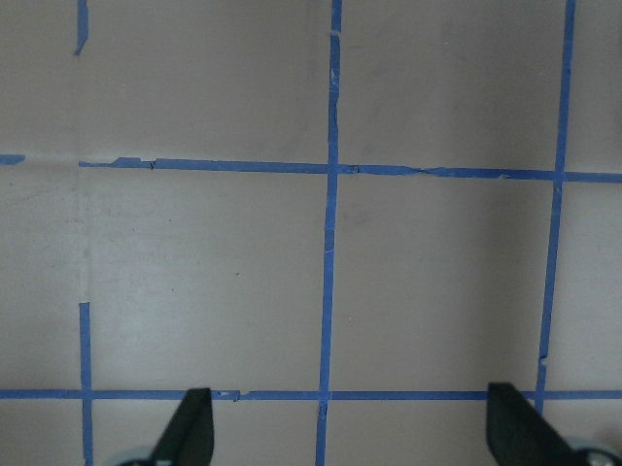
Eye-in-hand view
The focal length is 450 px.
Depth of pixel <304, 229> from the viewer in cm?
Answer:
46.4 cm
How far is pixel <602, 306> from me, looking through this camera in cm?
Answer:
49.0 cm
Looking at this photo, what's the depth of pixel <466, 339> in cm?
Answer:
48.5 cm
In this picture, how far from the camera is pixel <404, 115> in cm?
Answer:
45.8 cm
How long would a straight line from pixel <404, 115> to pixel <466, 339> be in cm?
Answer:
24.6 cm
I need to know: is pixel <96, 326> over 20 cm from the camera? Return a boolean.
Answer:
true
